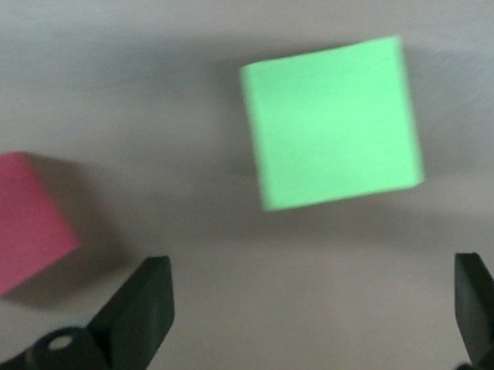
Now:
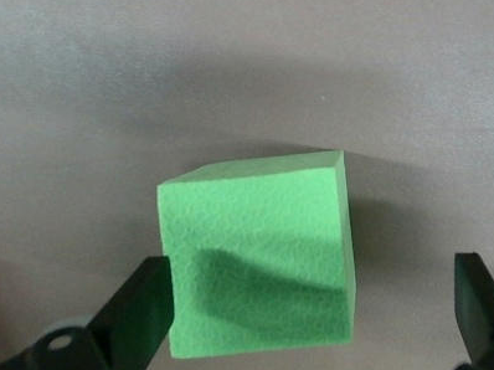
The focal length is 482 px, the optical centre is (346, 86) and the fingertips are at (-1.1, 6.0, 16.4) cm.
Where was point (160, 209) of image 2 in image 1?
[249, 86]
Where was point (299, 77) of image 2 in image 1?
out of view
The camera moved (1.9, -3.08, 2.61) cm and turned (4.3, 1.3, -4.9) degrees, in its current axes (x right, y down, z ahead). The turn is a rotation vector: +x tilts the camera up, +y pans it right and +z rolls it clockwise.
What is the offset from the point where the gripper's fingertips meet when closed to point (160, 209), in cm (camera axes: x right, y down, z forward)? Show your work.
In image 1: (249, 86)
Lens distortion: small
Without the rotation = (249, 86) rotated by (-4.3, -1.3, 4.9) degrees = (236, 113)
Shift in y = 113 − 209 = -96 px
Pixels from centre = 113 − 86 = 27 px
Depth = (focal length × move down − pixels from centre × move ahead) ÷ shift = (482 × (-3.08) − 27 × 2.61) ÷ (-96) = (-1484.56 − 70.47) ÷ (-96) = -1555.03 ÷ (-96) = 16.2 cm
Right of the camera = (x − centre x) × depth ÷ focal length = (160 − 346) × 16.2 ÷ 482 = -6.3 cm
Down from the camera = (y − centre y) × depth ÷ focal length = (209 − 86) × 16.2 ÷ 482 = 4.1 cm
From the fingertips = (right, down, depth) − fingertips = (-6.3, 4.1, 16.2) − (-1.1, 6.0, 16.4) = (-5.2, -1.9, -0.2) cm
Between the fingers? no
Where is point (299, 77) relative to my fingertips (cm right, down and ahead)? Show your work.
In image 1: out of view, so can't triangulate
Estimated depth ≈ 21.7 cm
Right of the camera = (x − centre x) × depth ÷ focal length = (299 − 346) × 21.7 ÷ 482 = -2.1 cm
Down from the camera = (y − centre y) × depth ÷ focal length = (77 − 86) × 21.7 ÷ 482 = -0.4 cm
From the fingertips = (right, down, depth) − fingertips = (-2.1, -0.4, 21.7) − (-1.1, 6.0, 16.4) = (-1.0, -6.4, 5.3) cm
Between the fingers? no
